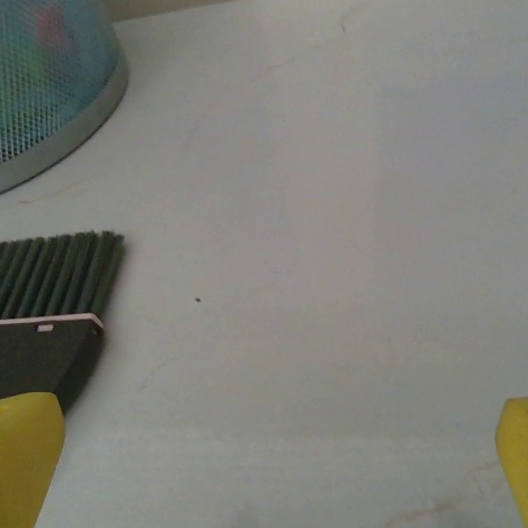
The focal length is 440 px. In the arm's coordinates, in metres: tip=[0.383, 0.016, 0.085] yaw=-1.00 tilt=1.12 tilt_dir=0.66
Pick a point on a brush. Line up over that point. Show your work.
Brush: pixel (11, 326)
Where the gripper would land: (315, 481)
Error right in the picture ≈ -0.133 m
Error up in the picture ≈ 0.063 m
Picture right, in the arm's axes = (cos(yaw), sin(yaw)) = (cos(-1.00), sin(-1.00)) = (0.540, -0.841)
Picture up, in the arm's axes = (-sin(yaw), cos(yaw)) = (0.841, 0.540)
Move = error right × picture right + error up × picture up = -0.133 × (0.540, -0.841) + 0.063 × (0.841, 0.540) = (-0.019, 0.146) m
Goal = tip + move = (0.383, 0.016) + (-0.019, 0.146) = (0.364, 0.162) m
Length of the move = √((-0.019)² + 0.146²) = 0.147 m
Already lined up (within 0.02 m)? 0.147 ≥ 0.02, so no
